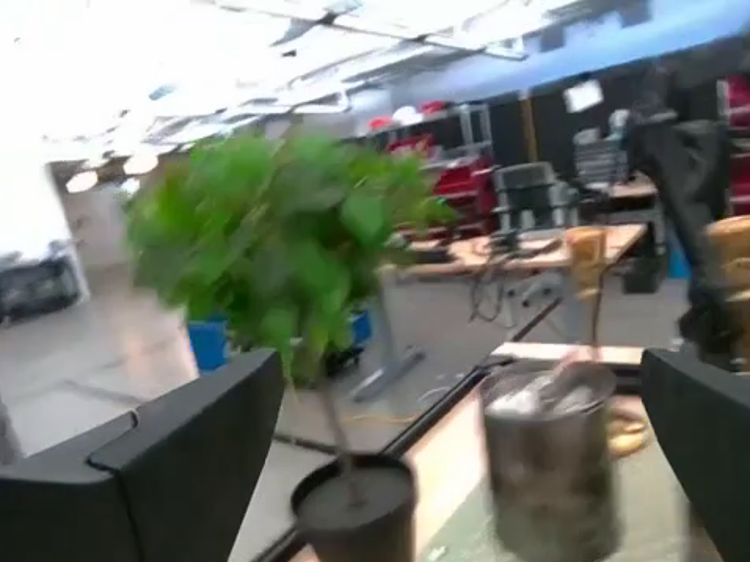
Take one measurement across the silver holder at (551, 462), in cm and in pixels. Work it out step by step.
Real size ≈ 6.9 cm
Edge pixels: (486, 464), (613, 462)
Size in pixels = √((613 − 486)² + (464 − 462)²) = 127 px
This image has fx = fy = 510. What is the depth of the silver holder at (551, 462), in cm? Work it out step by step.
Depth = focal length × real size ÷ size in pixels = 510 × 6.9 ÷ 127 = 27.7 cm
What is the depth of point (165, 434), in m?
0.067
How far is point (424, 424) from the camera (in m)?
0.756
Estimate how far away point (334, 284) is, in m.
0.331
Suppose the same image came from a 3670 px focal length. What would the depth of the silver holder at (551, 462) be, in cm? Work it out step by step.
Depth = focal length × real size ÷ size in pixels = 3670 × 6.9 ÷ 127 = 199.4 cm
